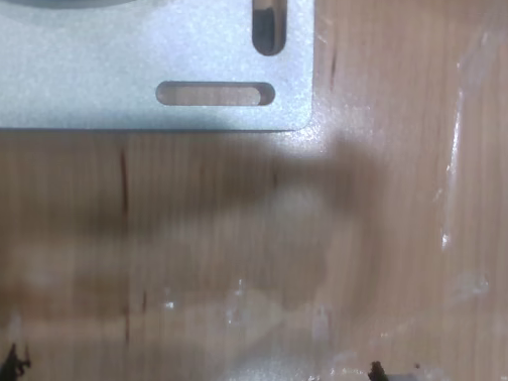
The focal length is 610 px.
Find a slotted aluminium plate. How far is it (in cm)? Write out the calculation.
Pixel: (89, 61)
Edges: (91, 9), (91, 127)
Size in pixels = 127 - 9 = 118 px
True size ≈ 2.9 cm
Depth = focal length × true size / size in pixels = 610 × 2.9 / 118 = 15.0 cm
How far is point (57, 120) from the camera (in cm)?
16.0
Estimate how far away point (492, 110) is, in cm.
17.7
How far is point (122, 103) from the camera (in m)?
0.161
